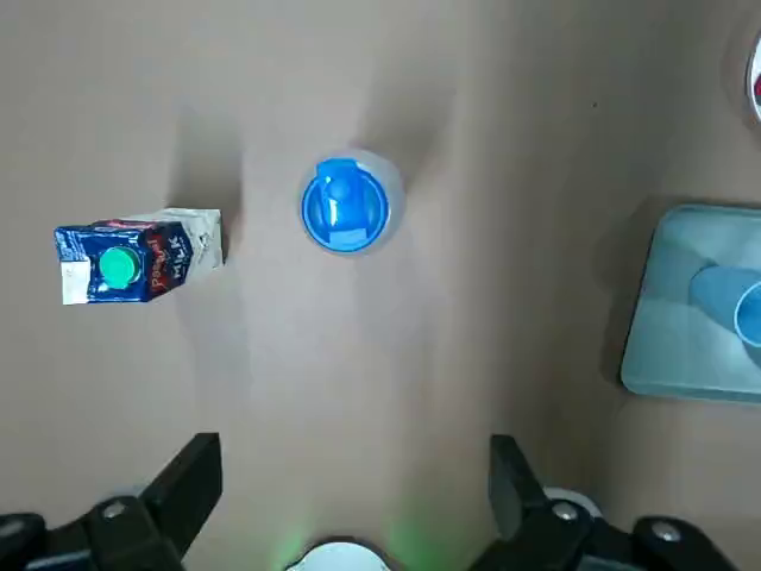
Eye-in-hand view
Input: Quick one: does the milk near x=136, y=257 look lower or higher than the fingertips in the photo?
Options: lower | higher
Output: higher
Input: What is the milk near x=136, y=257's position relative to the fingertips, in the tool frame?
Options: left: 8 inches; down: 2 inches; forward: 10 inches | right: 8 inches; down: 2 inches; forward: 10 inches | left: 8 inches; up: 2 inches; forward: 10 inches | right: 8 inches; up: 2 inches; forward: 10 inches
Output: left: 8 inches; up: 2 inches; forward: 10 inches
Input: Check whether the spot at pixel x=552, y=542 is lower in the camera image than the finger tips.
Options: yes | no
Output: yes
